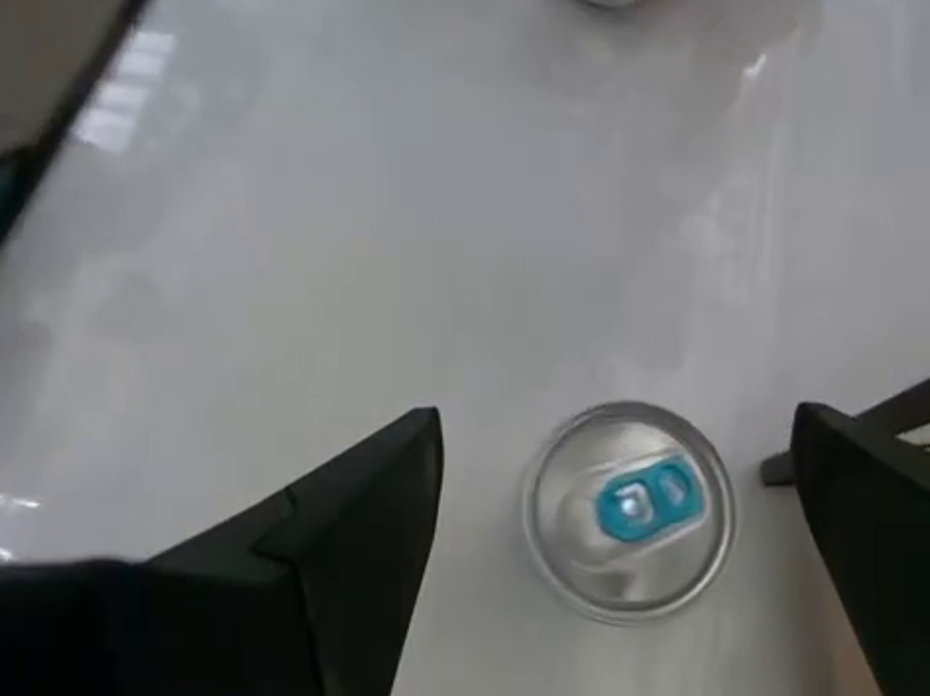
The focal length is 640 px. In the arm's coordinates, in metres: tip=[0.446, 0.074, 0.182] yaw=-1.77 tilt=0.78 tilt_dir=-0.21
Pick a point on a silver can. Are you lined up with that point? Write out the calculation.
Silver can: pixel (639, 541)
Where the gripper would land if lowered vertically: (577, 560)
Gap right in the image ~ 0.010 m
Gap up in the image ~ -0.007 m (measured parallel to the ground, though from here the point appears above the landing spot)
Image right, in the arm's axes = (cos(yaw), sin(yaw)) = (cos(-1.77), sin(-1.77)) = (-0.198, -0.980)
Image up, in the arm's axes = (-sin(yaw), cos(yaw)) = (0.980, -0.198)
Move = gap right * image right + gap up * image up = 0.010 * (-0.198, -0.980) + (-0.007) * (0.980, -0.198) = (-0.009, -0.008) m
New position = tip + move = (0.446, 0.074) + (-0.009, -0.008) = (0.437, 0.066) m
Length of the move = sqrt((-0.009)**2 + (-0.008)**2) = 0.012 m
Lined up (within 0.02 m)? 0.012 < 0.02, so yes
